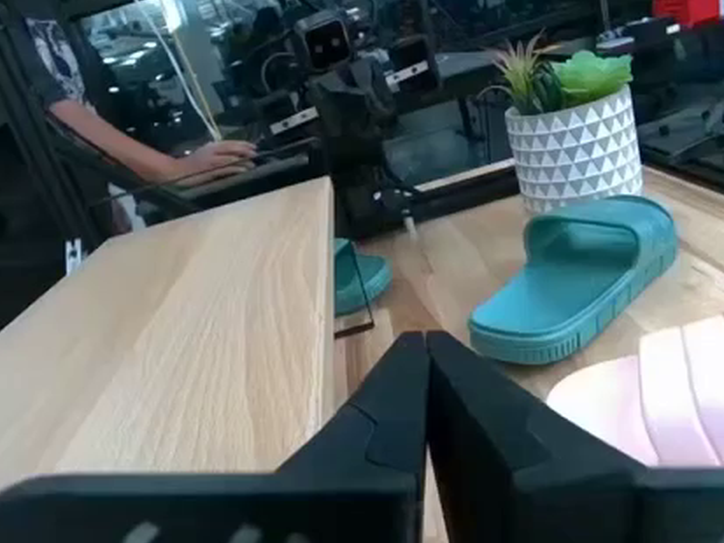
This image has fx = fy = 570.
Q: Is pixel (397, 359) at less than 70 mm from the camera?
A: no
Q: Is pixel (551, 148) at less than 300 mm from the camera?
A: no
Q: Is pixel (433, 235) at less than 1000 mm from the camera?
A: yes
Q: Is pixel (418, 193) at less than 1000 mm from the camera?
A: yes
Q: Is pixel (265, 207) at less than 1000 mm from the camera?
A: yes
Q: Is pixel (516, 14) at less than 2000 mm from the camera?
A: no
